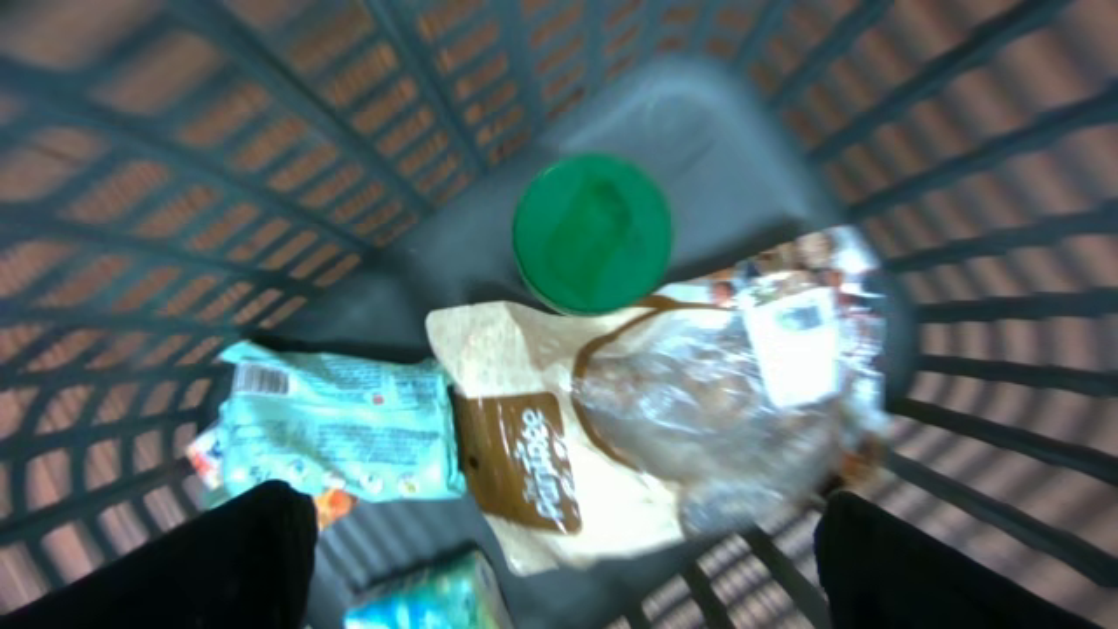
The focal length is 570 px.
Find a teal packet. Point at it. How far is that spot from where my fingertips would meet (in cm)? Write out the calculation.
Where the fingertips would meet: at (555, 516), depth ≈ 9.5 cm
Teal packet: at (336, 420), depth ≈ 27.8 cm
Ahead = object depth - fingertip depth = 27.8 - 9.5 = 18.3 cm
Right of the fingertips ≈ -11.0 cm
Down from the fingertips ≈ 1.8 cm
Total distance = √(ahead² + right² + down²) = √(18.3² + (-11.0)² + 1.8²) = 21.4 cm
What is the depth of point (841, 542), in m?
0.089
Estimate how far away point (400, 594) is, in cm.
29.1
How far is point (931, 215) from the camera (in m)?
0.243
